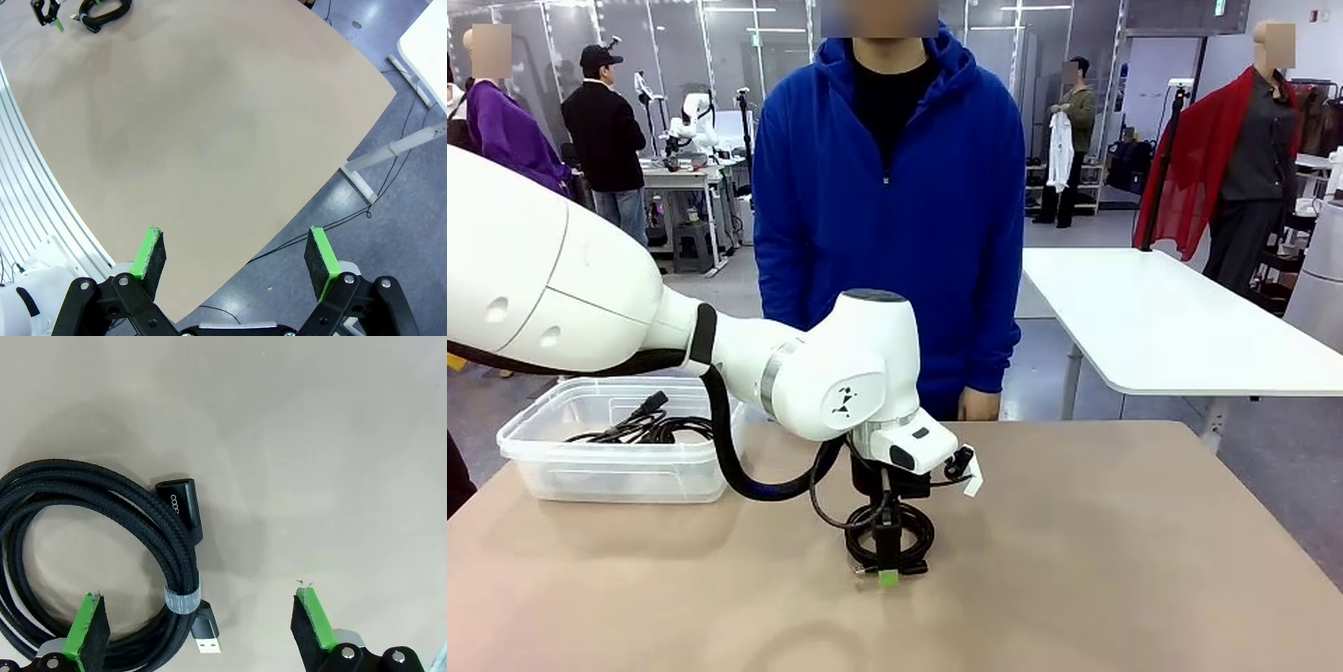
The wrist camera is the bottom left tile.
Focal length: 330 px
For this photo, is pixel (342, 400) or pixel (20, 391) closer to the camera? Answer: pixel (20, 391)
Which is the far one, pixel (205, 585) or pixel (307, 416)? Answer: pixel (205, 585)
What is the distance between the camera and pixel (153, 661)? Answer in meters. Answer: 0.159
